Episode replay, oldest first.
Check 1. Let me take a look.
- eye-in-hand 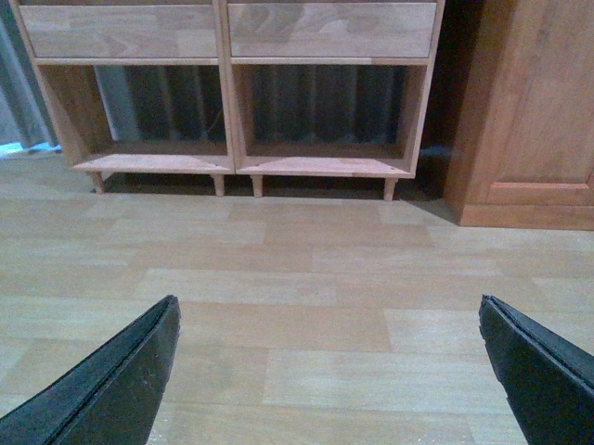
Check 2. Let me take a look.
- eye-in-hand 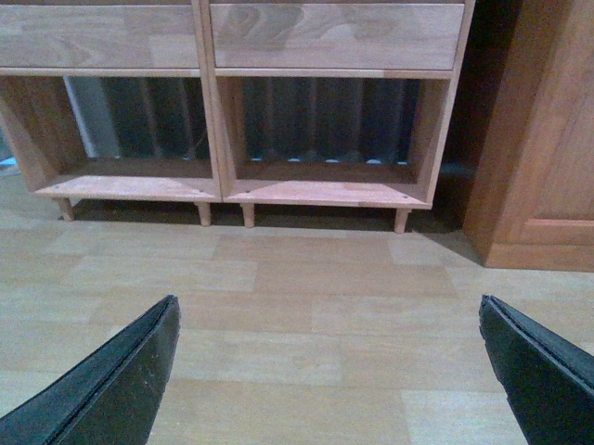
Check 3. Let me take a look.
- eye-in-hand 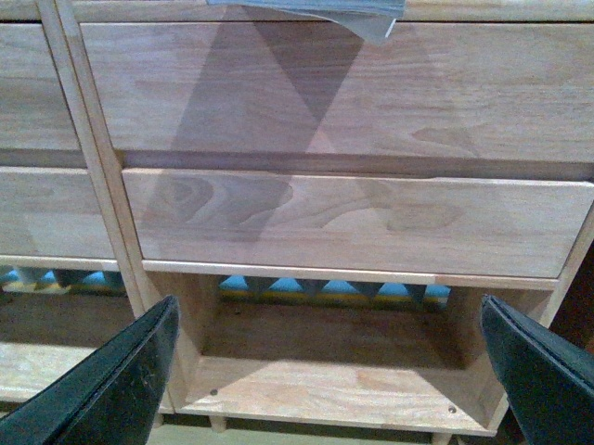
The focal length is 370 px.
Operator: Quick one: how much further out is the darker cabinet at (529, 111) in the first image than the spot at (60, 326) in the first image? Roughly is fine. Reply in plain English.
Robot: Roughly 182 millimeters.
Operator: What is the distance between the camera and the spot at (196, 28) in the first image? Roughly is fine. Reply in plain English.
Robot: I'd estimate 1019 millimeters.
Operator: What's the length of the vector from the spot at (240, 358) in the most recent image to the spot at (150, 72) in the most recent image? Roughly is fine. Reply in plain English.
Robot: Best guess: 674 millimeters.
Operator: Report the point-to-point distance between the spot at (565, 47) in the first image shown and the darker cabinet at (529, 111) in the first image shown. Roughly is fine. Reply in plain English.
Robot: About 157 millimeters.
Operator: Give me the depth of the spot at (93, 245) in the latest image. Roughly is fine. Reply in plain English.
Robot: 521 millimeters, roughly.
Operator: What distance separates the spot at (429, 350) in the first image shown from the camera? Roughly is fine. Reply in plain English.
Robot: I'd estimate 742 millimeters.
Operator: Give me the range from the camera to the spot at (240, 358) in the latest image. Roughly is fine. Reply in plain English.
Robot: Depth: 863 millimeters.
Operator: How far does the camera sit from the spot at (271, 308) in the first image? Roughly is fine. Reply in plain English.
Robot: 848 millimeters or so.
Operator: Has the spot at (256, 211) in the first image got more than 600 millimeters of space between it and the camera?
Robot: yes
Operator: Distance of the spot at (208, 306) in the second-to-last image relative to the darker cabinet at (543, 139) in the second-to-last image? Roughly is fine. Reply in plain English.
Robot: Looks like 835 millimeters.
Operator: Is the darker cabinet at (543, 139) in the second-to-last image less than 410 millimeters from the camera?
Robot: no
